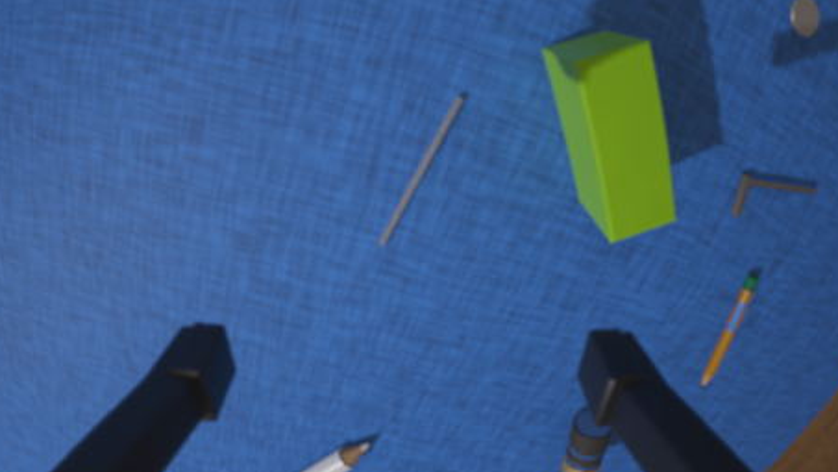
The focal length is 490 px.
Operator: how far left-right is the block relative to the hand
Use meters.
Robot: Maybe 0.072 m right.
Operator: Am I, at my fingertips, closer than 0.6 m to the pen at x=731, y=326?
Robot: Yes.
Operator: How far forward of the tool tip is the driver bit, along the tool axis, in meters?
Robot: Approx. 0.119 m.
Operator: What direction, left or right, puts the gripper in line with the coin?
Robot: Right, I think.
Operator: Please find the distance between the hex key and the gripper's fingertips. Use meters.
Robot: The fingertips are 0.219 m from the hex key.
Operator: fingertips to the battery under 0.1 m?
Robot: No.
Operator: Is pixel x=431, y=132 within a radius of 0.07 m around the gripper fingertips?
Robot: No.
Operator: how far to strafe and how far to raise or lower to aim at pixel x=178, y=12
Use meters.
Robot: Move 0.098 m left and 0.073 m up to align with pixel x=178, y=12.
